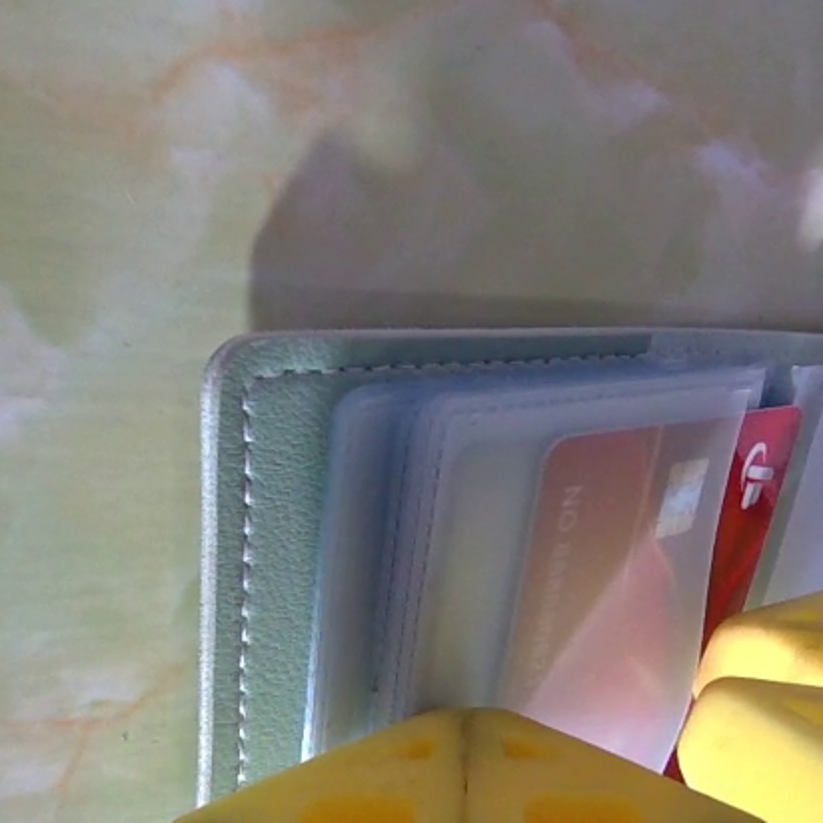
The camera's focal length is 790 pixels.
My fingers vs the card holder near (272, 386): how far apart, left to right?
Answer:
18 millimetres left
